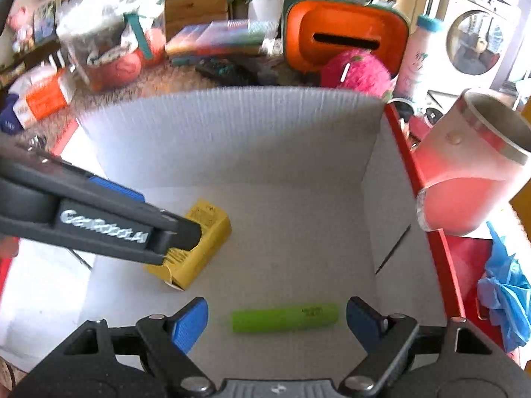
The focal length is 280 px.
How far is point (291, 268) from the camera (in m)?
0.236
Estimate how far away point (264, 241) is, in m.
0.248
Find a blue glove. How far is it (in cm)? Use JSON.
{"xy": [505, 290], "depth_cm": 16.4}
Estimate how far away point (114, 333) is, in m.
0.077
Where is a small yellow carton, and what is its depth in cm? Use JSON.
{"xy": [179, 268], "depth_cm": 20.1}
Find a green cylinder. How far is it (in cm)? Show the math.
Position in the image: (302, 316)
Edges: (232, 322), (338, 314)
Apparent size = sqrt((338 - 232)**2 + (322 - 314)**2) = 106 px
True size ~ 8.0 cm
Distance = focal length * true size / apparent size = 280 * 8.0 / 106 = 21.1 cm
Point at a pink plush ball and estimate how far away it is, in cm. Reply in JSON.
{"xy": [366, 74], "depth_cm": 30.2}
